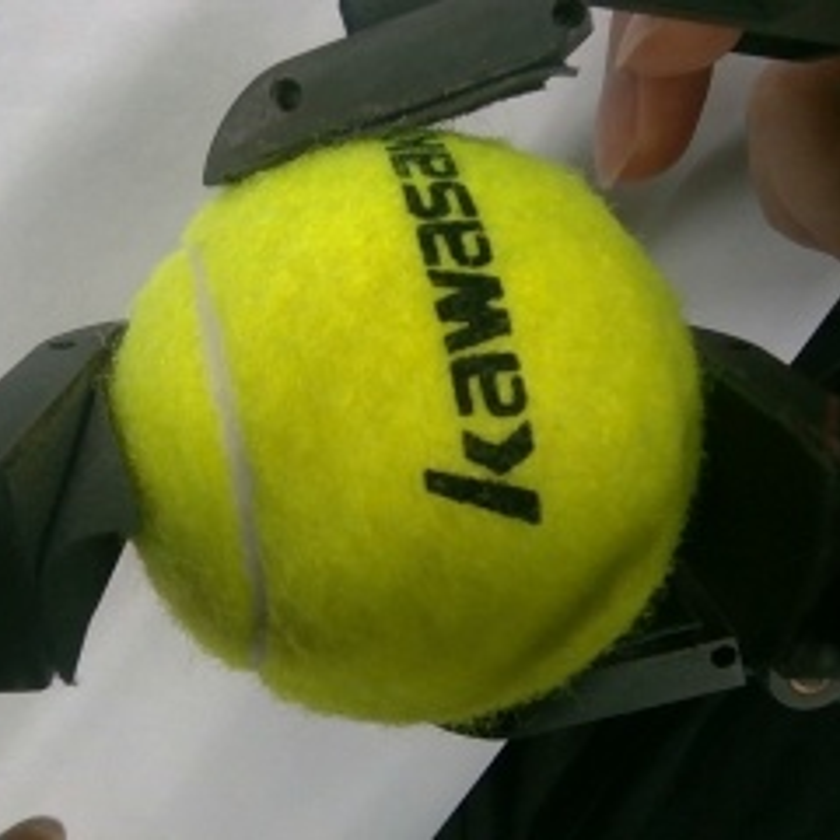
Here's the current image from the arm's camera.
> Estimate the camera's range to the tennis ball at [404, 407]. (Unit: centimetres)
7.0 centimetres, roughly.
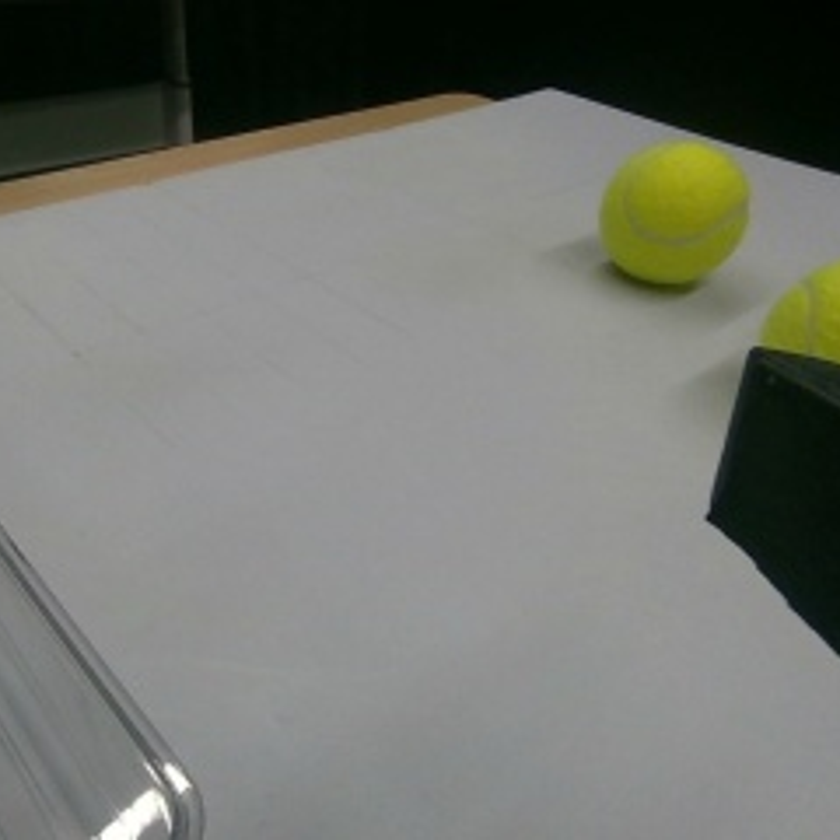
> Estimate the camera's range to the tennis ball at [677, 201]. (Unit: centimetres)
33.9 centimetres, roughly.
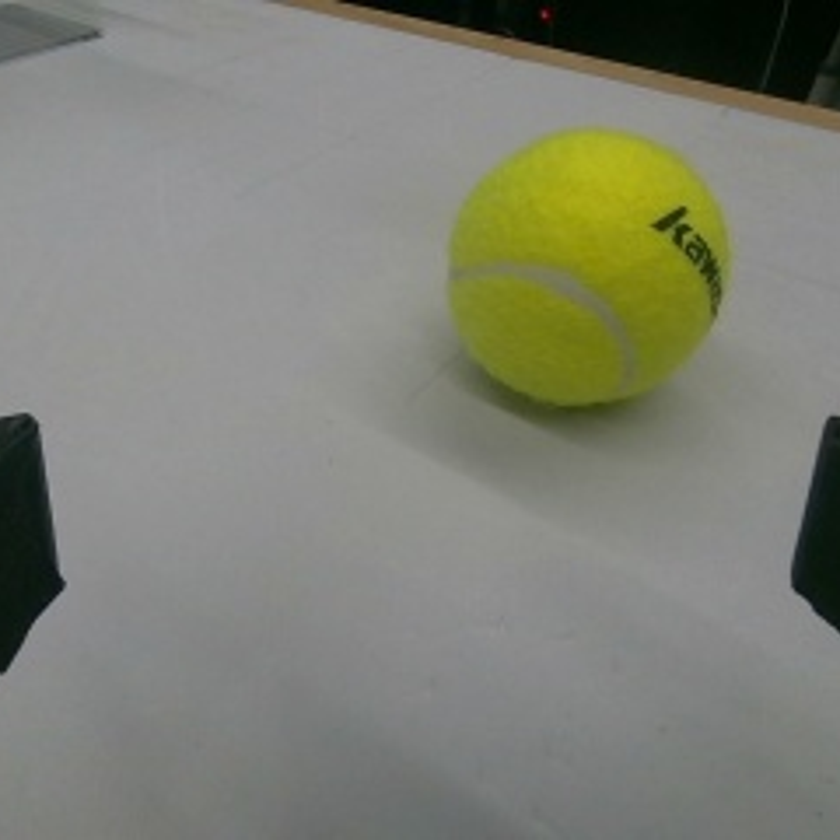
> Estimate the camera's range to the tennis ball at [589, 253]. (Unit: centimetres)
15.6 centimetres, roughly.
